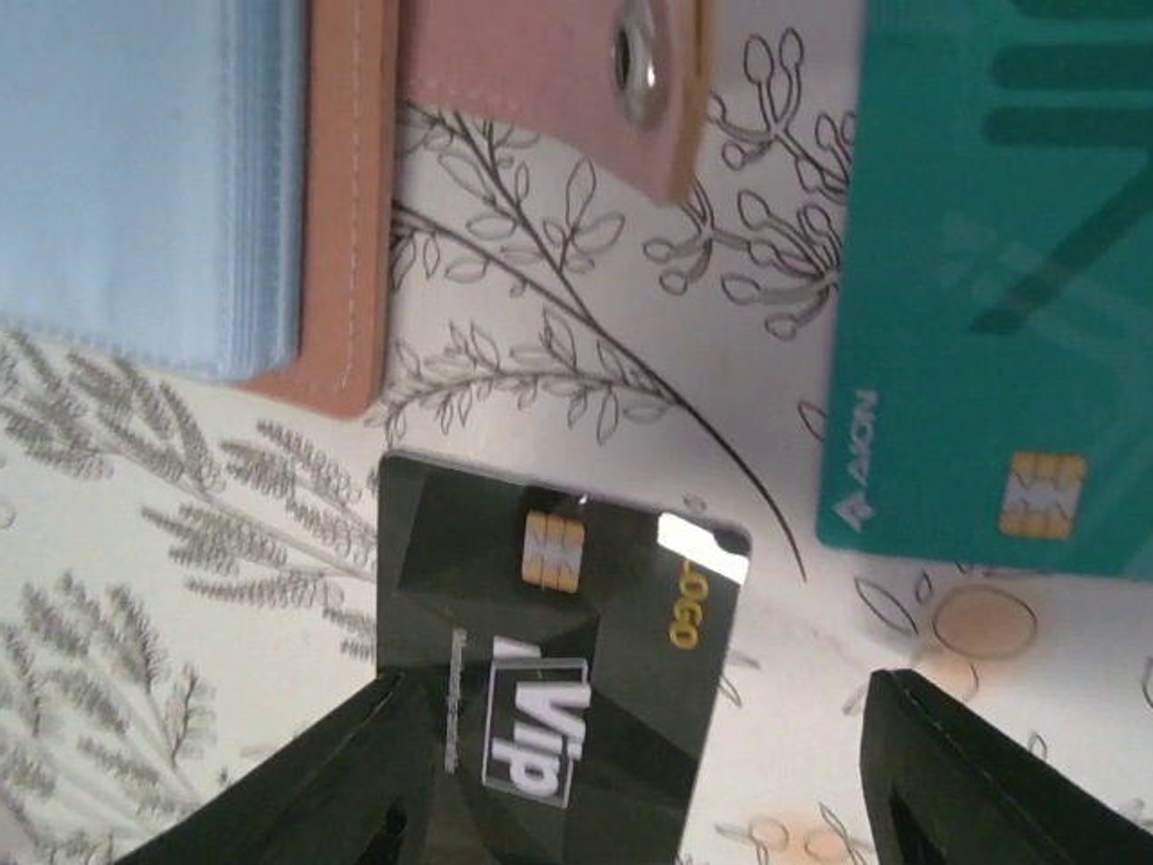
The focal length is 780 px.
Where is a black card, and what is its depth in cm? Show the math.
Position in the image: (555, 593)
Endpoints: (380, 651), (709, 722)
Size in pixels = √((709 − 380)² + (722 − 651)²) = 337 px
Actual size ≈ 5.3 cm
Depth = focal length × actual size / size in pixels = 780 × 5.3 / 337 = 12.3 cm
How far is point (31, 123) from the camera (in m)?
0.09
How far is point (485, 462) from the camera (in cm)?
10.8
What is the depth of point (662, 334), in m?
0.10
